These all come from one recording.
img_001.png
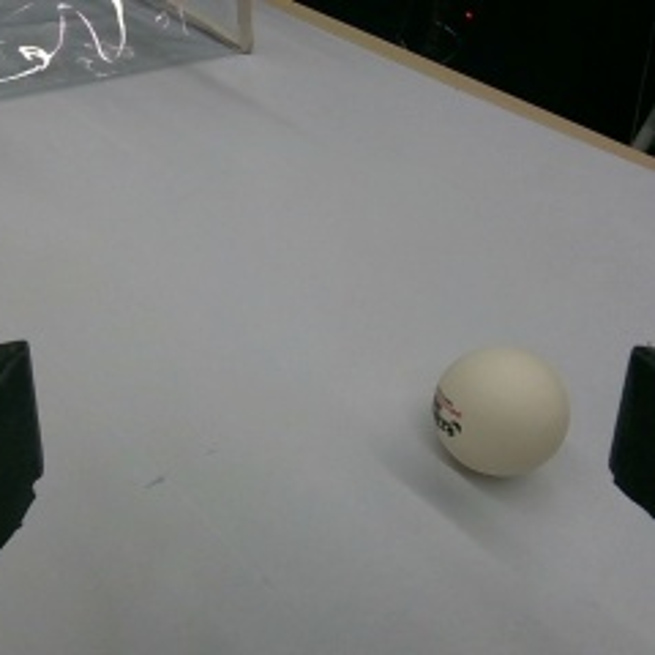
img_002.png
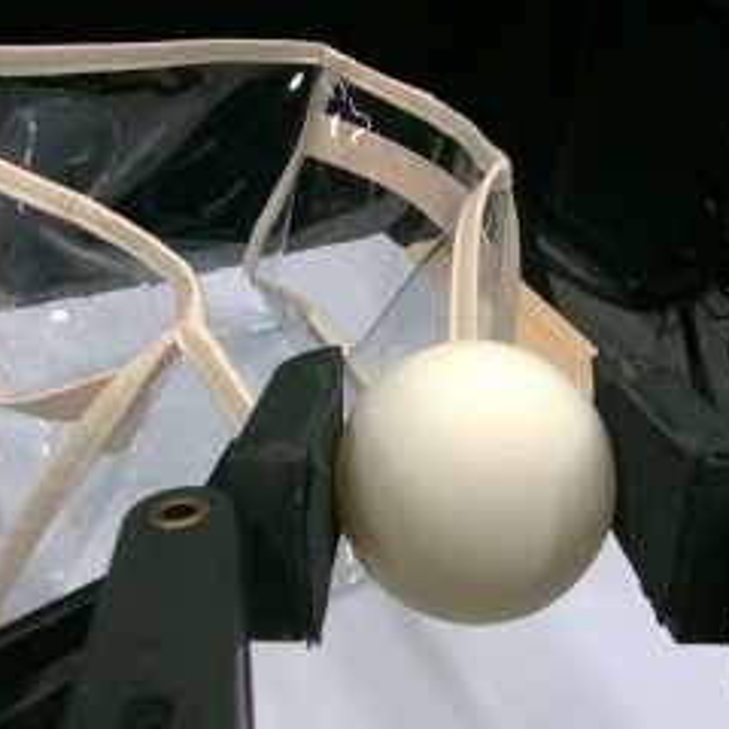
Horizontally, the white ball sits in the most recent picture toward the right.
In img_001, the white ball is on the right.
